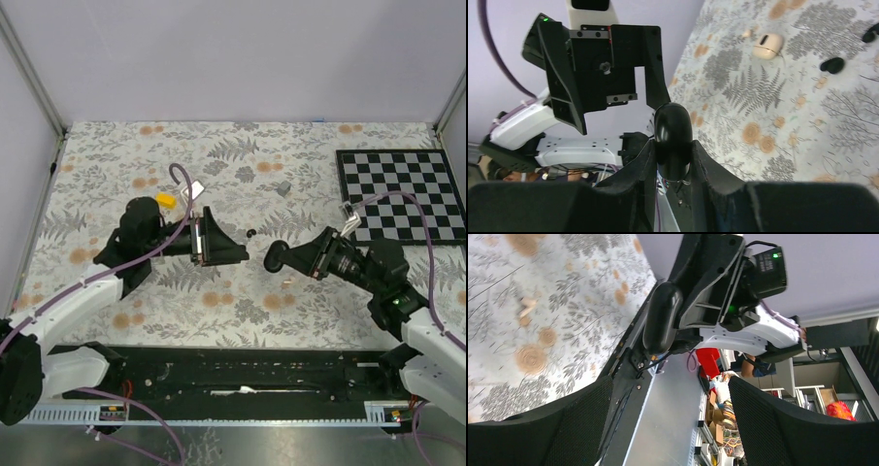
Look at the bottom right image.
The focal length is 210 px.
Along the approach vector, what's the offset from the TCP to the case at (661, 316)?
=> 2.1 inches
Relative to the gripper, how far over to the left or right is the case at (661, 316)?
=> left 0.3 inches
